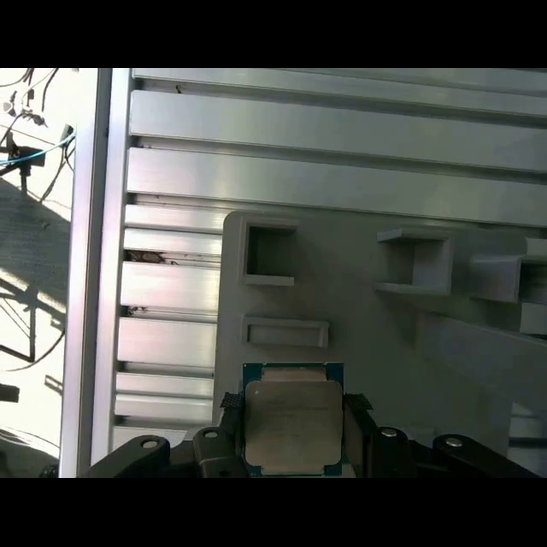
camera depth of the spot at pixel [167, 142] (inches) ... 9.3
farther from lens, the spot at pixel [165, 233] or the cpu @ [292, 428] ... spot at pixel [165, 233]
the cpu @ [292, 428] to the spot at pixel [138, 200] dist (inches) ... 7.3
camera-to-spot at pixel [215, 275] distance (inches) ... 9.4
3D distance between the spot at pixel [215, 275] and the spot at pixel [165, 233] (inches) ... 1.8
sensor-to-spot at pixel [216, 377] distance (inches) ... 9.3
